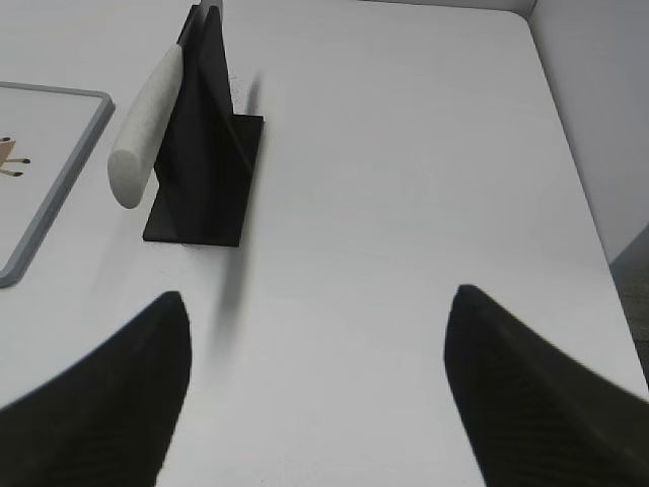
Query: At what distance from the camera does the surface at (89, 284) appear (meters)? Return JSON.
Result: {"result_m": 0.378}
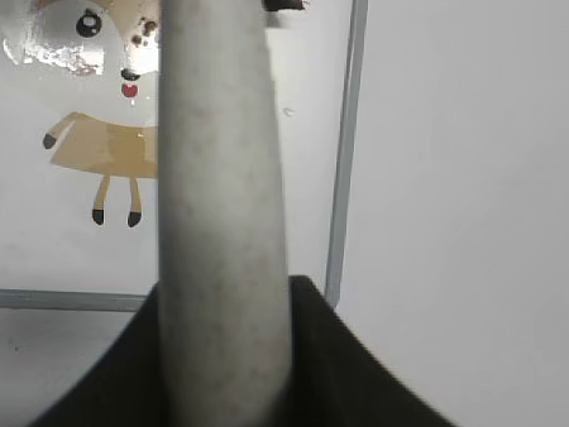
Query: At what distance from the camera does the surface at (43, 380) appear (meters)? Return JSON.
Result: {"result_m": 0.279}
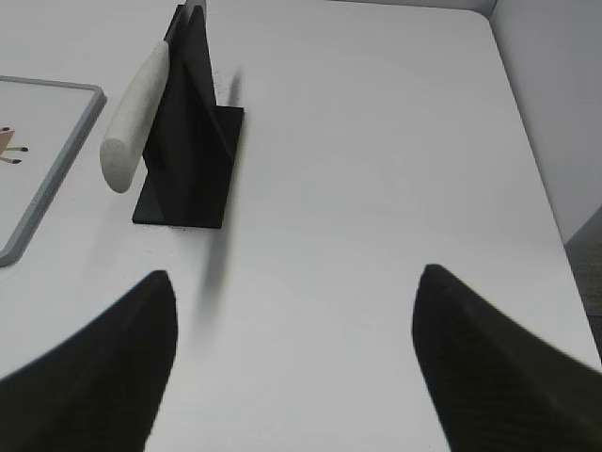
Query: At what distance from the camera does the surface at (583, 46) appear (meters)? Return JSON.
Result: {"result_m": 0.421}
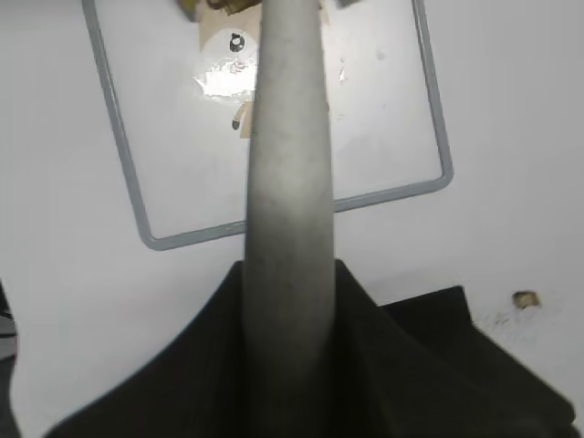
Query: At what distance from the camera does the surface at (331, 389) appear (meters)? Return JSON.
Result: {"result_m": 0.094}
